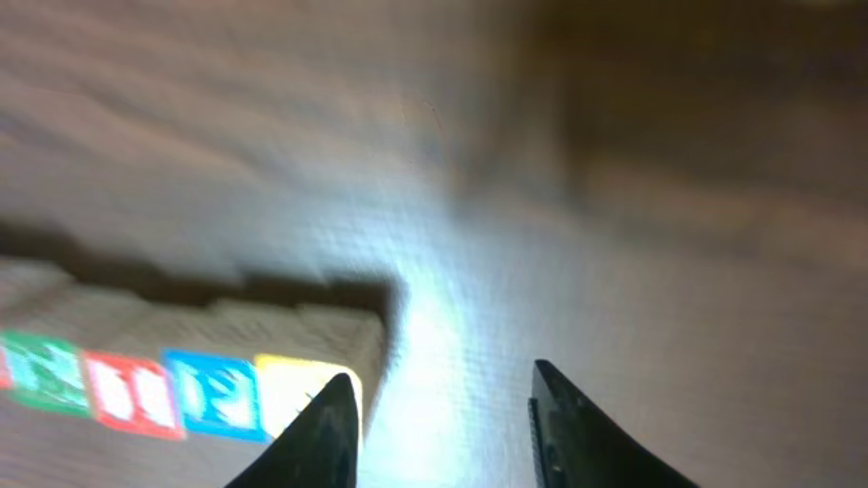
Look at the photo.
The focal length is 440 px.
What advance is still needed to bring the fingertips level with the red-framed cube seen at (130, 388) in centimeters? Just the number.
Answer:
3.3
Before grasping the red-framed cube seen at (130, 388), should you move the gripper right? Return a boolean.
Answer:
false
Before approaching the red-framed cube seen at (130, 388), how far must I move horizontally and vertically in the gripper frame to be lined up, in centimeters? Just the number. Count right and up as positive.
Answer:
-9.4, -2.8
